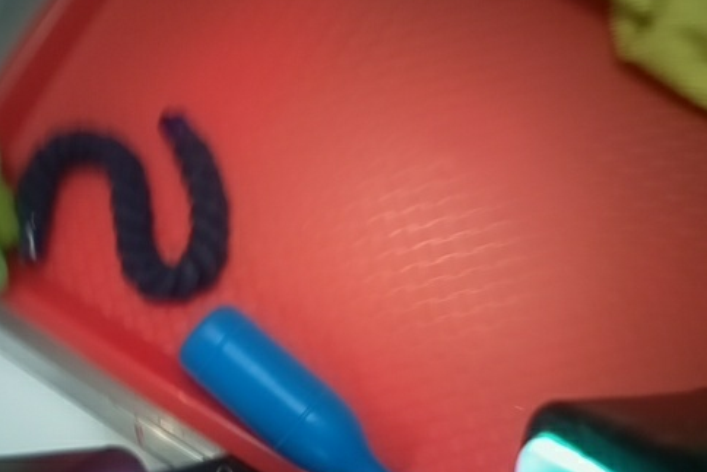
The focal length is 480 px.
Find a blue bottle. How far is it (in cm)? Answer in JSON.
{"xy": [230, 357], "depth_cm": 17.2}
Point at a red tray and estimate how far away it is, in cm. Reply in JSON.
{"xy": [490, 225], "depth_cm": 20.3}
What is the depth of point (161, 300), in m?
0.20
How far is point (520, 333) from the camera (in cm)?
19.8
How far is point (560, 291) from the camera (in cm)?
19.9
